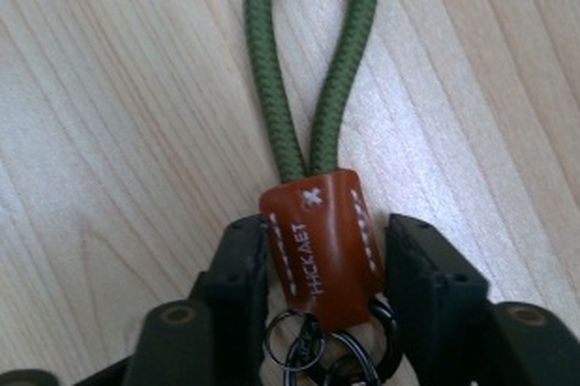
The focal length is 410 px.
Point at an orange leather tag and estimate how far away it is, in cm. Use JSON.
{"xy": [314, 210], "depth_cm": 8.2}
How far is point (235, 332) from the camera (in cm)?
7.2
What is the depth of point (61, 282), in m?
0.111
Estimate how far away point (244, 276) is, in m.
0.071
